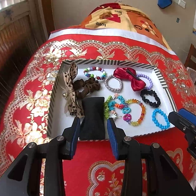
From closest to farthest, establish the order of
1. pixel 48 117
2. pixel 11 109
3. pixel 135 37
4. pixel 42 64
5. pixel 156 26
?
1. pixel 48 117
2. pixel 11 109
3. pixel 42 64
4. pixel 135 37
5. pixel 156 26

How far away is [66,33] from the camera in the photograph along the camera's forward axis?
1.185 feet

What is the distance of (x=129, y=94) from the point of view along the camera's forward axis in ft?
0.868

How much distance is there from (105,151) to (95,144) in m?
0.028

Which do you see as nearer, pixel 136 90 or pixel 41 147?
pixel 41 147

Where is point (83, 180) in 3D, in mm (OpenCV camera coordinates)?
(-27, 173, 145)

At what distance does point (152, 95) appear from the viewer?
0.270 m

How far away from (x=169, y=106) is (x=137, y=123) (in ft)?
0.436

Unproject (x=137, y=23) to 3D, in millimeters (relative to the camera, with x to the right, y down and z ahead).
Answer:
(247, -452, 429)

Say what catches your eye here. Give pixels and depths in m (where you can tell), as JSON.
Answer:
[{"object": "black cushion", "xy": [92, 118], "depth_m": 0.168}, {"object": "charm bracelet", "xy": [118, 106]}]

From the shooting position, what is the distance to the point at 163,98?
266mm

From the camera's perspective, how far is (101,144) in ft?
0.631

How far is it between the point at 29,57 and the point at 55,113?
1.654ft

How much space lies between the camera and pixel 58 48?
34.8cm

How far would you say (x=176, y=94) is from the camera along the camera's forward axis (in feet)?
0.954

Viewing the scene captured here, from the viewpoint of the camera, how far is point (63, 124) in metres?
0.205

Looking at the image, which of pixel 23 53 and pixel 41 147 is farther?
pixel 23 53

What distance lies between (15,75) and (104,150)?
52.8cm
